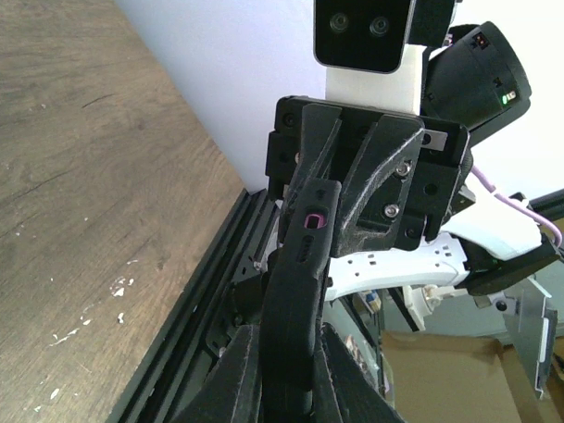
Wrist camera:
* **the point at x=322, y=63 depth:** 17.7 centimetres
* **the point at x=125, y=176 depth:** 46.2 centimetres
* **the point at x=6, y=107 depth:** 36.1 centimetres
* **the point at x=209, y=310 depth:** 48.6 centimetres
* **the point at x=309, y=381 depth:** 7.6 centimetres
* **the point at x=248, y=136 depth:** 73.5 centimetres
